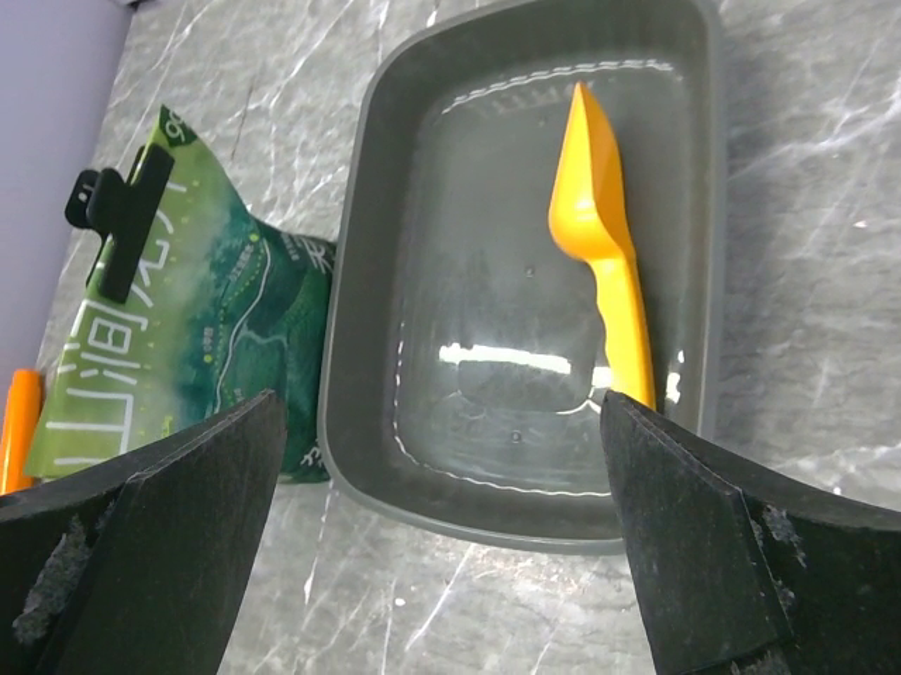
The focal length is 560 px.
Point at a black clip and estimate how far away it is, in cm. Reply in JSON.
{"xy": [107, 204], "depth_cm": 30.9}
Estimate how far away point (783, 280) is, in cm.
32.7
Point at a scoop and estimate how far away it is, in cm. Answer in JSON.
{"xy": [589, 228], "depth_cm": 33.1}
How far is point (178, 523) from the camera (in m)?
0.094
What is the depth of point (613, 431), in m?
0.138
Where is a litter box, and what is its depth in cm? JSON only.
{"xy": [468, 373], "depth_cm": 41.1}
